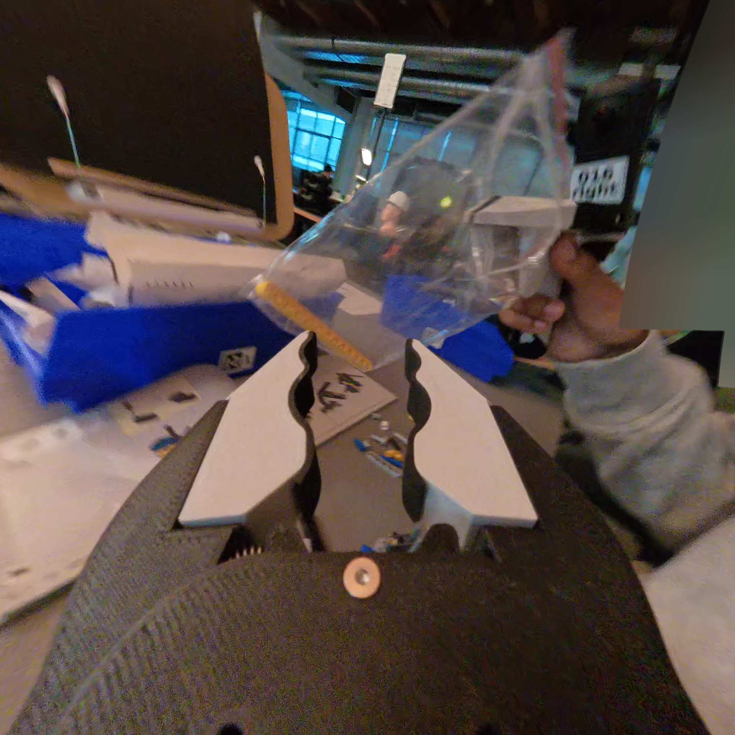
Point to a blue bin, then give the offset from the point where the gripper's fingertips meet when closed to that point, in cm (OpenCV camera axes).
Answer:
(159,346), offset (-17.1, -0.3, 10.1)

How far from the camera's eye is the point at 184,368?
0.945ft

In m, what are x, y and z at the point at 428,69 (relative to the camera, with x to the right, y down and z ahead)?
(0.942, -4.621, 4.788)

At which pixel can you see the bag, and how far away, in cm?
(437,238), 15.1 cm

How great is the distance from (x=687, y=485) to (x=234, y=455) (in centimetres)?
37.5

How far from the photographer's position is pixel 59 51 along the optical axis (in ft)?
0.97

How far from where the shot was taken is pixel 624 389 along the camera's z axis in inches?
10.57

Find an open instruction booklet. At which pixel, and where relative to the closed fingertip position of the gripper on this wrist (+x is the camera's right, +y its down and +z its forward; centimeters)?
[350,389], offset (-2.3, 4.4, 25.0)

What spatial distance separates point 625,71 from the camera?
319.3 cm

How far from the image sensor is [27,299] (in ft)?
0.96

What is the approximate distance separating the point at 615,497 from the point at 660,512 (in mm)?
41

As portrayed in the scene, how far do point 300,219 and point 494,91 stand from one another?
2589mm

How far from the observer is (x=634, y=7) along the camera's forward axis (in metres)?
2.84

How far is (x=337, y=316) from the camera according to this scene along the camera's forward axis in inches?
6.09

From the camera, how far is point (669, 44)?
2928 millimetres

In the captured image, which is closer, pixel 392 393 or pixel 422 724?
pixel 422 724

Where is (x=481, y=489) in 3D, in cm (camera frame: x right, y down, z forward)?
(2.5, 2.7, 6.8)

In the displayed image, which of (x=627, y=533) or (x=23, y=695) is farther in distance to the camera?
(x=627, y=533)

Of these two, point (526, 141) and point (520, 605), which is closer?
point (520, 605)

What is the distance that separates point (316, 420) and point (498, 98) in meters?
0.28
